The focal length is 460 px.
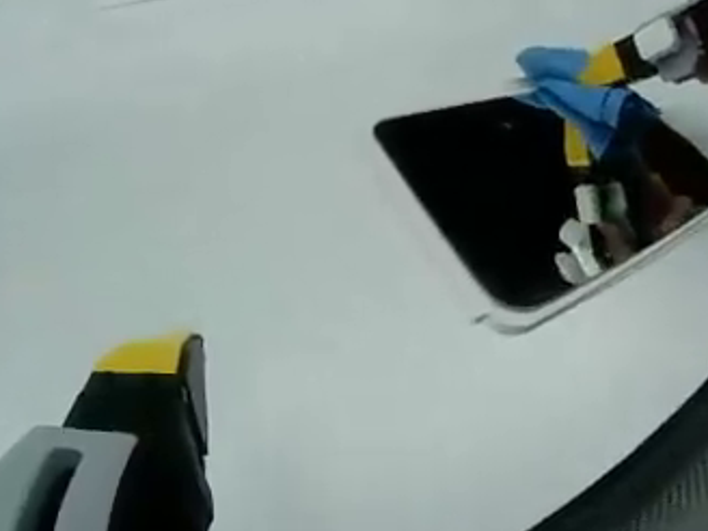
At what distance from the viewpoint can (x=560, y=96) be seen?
310mm

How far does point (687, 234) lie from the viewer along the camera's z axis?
247 mm

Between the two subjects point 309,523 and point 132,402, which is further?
point 309,523

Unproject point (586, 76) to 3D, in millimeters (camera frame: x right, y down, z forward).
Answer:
(174, -140, 292)

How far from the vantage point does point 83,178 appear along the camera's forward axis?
286mm

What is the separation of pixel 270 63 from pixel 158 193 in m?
0.19

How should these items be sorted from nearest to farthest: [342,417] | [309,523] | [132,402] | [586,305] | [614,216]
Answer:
[132,402]
[309,523]
[342,417]
[586,305]
[614,216]

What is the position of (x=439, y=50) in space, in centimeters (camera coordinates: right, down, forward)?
(8.3, -21.8, 42.4)

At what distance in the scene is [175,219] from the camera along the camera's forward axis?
10.38 inches

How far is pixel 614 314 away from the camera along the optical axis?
21.6 centimetres

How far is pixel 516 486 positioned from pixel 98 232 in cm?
26.0

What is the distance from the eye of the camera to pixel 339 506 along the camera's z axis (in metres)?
0.17

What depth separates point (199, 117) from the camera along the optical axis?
33.4 cm

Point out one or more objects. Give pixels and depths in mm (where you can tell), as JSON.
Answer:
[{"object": "cloth", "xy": [579, 93], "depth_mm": 294}, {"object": "mirror", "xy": [493, 188]}]

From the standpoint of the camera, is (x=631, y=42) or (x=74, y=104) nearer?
(x=631, y=42)

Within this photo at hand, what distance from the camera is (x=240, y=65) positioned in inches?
15.55

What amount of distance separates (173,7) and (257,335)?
0.51m

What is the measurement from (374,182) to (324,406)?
15.0cm
